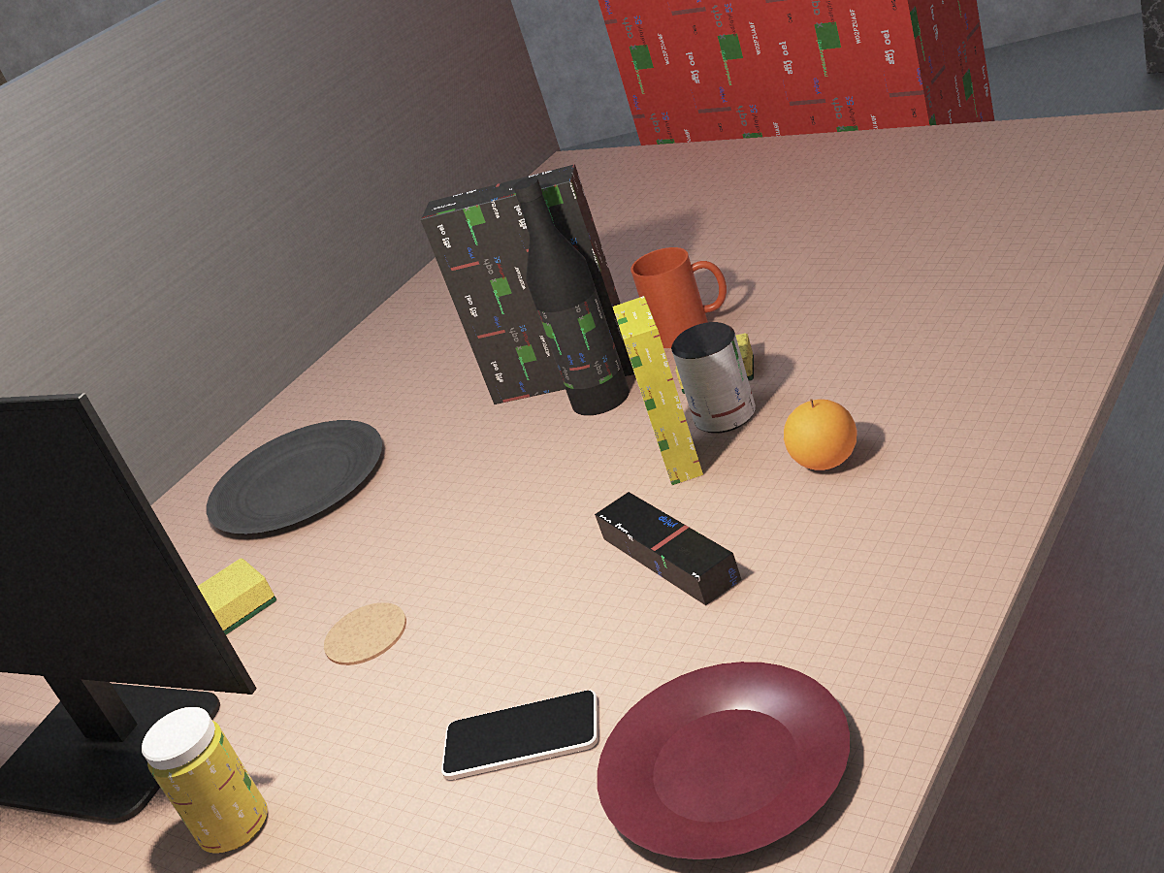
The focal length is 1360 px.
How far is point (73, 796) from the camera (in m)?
1.353
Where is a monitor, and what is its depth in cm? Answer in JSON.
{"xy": [94, 614], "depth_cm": 125.2}
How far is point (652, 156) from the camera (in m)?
2.358
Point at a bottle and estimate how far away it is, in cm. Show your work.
Position in the image: (569, 310)
Opposite edges: (525, 178), (604, 413)
Apparent span = √((604 - 525)² + (413 - 178)²) = 248 px
True span ≈ 30.8 cm
Distance = focal length × true span / apparent span = 1360 × 30.8 / 248 = 168.9 cm
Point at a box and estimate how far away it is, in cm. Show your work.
Position in the image: (658, 389)
Opposite edges: (629, 301), (688, 479)
Apparent span = √((688 - 629)² + (479 - 301)²) = 188 px
True span ≈ 20.9 cm
Distance = focal length × true span / apparent span = 1360 × 20.9 / 188 = 151.2 cm
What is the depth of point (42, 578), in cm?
124.9
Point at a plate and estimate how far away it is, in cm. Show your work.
Position in the image: (294, 476)
Opposite edges: (207, 517), (380, 436)
Apparent span = √((380 - 207)² + (517 - 436)²) = 191 px
True span ≈ 24.2 cm
Distance = focal length × true span / apparent span = 1360 × 24.2 / 191 = 172.3 cm
